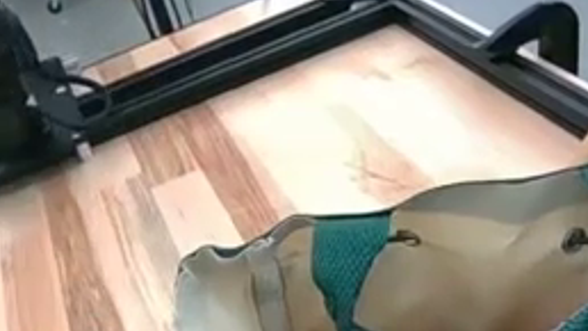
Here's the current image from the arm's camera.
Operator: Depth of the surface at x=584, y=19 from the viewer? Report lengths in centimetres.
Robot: Measured from the camera, the surface at x=584, y=19 is 239cm away.
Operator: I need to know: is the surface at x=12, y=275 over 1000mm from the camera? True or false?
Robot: false
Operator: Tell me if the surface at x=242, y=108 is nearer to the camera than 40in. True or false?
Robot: true
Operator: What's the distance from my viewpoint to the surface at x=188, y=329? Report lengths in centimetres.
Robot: From the lens, the surface at x=188, y=329 is about 25cm away.
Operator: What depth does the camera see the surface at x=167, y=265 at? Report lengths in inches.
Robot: In this image, the depth of the surface at x=167, y=265 is roughly 20in.
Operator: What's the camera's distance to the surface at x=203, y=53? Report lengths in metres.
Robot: From where the picture was taken, the surface at x=203, y=53 is about 0.73m away.
